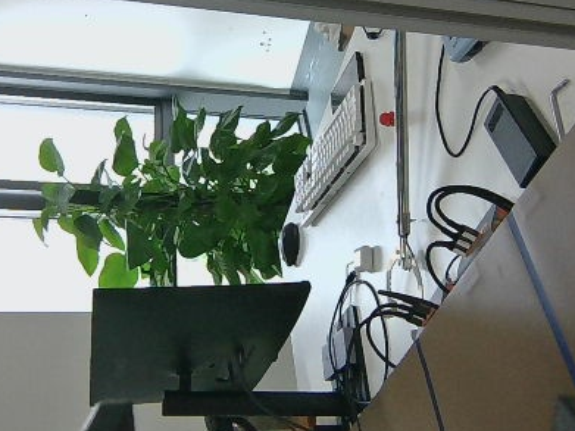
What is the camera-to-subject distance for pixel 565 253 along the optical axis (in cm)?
55.2

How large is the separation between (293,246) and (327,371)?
41.4 centimetres

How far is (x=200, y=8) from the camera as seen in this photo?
381 mm

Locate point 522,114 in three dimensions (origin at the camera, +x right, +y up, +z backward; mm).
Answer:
(247, 107, -713)

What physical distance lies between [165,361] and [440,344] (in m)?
0.55

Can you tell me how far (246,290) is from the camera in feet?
3.31

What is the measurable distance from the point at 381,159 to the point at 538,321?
0.58 meters

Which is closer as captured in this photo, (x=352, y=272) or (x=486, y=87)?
(x=486, y=87)

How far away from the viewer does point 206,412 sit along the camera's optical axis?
1178 mm

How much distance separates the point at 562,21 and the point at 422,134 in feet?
1.85

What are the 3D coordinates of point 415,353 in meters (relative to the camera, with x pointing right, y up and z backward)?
(0.151, -0.163, -0.821)

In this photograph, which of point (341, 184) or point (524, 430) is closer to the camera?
point (524, 430)

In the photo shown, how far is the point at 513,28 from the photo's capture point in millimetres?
421

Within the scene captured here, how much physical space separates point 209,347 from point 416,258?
0.38 metres

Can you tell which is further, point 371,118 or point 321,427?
point 321,427

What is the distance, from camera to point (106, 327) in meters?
1.03

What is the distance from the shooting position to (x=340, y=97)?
4.345ft

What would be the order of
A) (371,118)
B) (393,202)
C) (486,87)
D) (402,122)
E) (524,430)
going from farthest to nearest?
(371,118)
(393,202)
(402,122)
(486,87)
(524,430)

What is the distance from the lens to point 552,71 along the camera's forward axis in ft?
2.27

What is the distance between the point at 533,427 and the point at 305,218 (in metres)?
0.97

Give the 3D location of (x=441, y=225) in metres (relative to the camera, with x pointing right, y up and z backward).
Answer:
(0.178, -0.012, -0.790)

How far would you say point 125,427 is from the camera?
139 millimetres

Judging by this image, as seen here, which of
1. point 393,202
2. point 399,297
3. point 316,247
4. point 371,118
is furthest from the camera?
point 316,247
